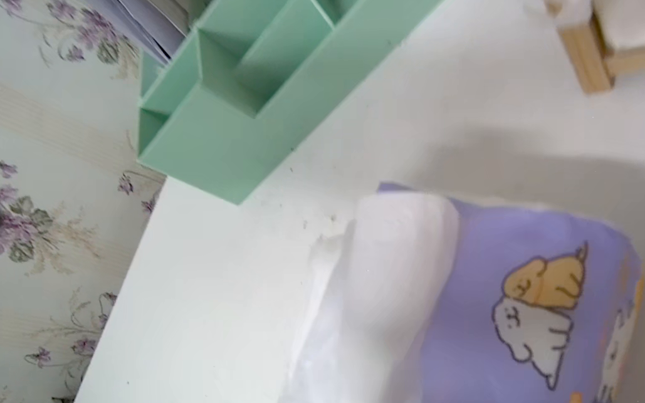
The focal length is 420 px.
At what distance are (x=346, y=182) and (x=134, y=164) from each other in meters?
0.363

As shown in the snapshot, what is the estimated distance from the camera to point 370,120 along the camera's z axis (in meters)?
0.285

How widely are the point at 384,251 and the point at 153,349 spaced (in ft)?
1.062

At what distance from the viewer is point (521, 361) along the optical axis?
0.115 meters

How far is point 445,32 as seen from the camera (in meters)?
0.264

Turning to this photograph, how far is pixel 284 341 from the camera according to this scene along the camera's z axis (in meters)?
0.270

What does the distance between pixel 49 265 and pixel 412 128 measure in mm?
459

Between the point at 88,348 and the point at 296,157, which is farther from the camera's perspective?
the point at 88,348

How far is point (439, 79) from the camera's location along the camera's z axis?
10.03 inches

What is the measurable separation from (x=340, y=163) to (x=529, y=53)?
0.423ft

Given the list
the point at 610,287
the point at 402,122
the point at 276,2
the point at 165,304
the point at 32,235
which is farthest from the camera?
the point at 32,235

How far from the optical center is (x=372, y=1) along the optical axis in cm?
27.0

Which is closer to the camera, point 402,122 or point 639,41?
point 639,41

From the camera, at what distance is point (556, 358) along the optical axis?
11.3 cm

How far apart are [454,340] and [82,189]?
0.507 m

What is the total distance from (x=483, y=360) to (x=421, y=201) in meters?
0.049

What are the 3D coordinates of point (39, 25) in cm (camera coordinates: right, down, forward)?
(-29.4, -16.9, 47.1)

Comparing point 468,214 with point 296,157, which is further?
point 296,157

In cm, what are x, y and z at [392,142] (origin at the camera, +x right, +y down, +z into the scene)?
(4.5, -3.3, 26.4)

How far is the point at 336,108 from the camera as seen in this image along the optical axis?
0.315 meters

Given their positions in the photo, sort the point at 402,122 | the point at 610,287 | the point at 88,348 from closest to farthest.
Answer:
the point at 610,287 < the point at 402,122 < the point at 88,348

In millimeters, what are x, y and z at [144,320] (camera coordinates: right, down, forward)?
(-174, 111, 418)

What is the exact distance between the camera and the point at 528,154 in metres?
0.198
